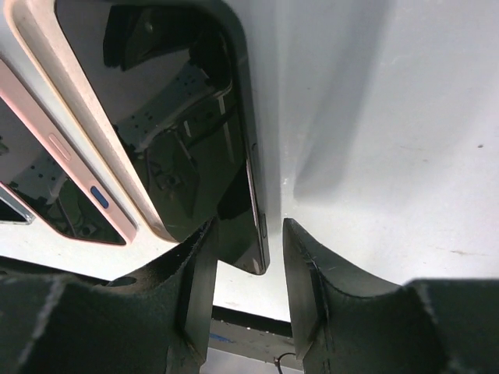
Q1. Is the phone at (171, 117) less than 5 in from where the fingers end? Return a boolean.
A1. True

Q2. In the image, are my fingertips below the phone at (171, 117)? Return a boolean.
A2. True

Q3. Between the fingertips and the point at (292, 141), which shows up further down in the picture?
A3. The fingertips

